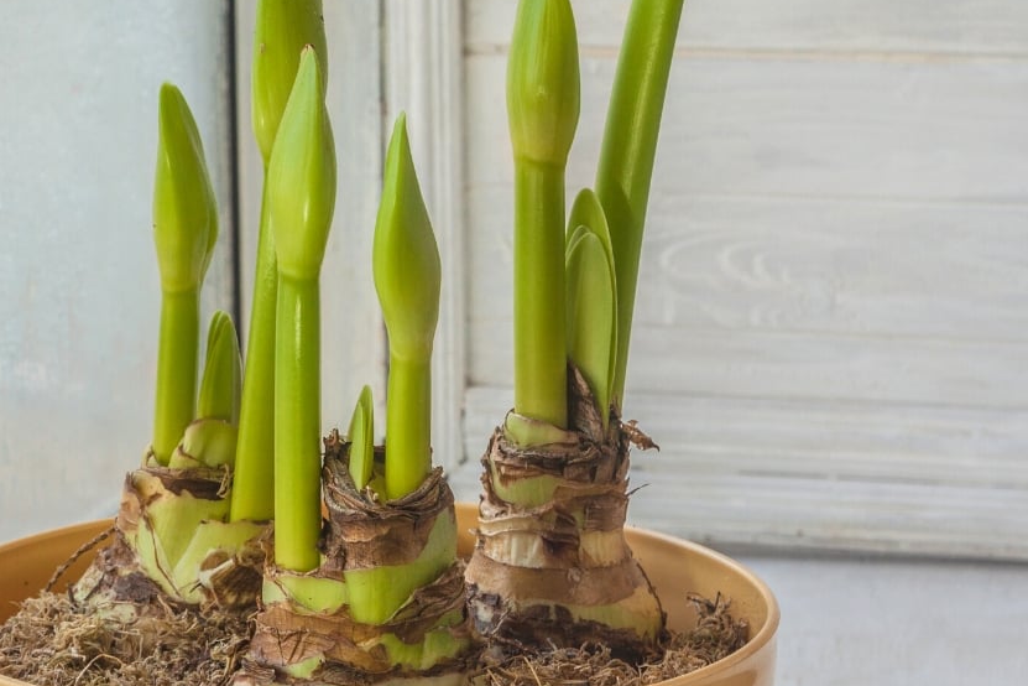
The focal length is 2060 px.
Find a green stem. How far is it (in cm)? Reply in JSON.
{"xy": [259, 391], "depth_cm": 70.8}
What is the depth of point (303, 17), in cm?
68.8
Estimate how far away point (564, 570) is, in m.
0.715
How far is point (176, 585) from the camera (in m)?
0.715
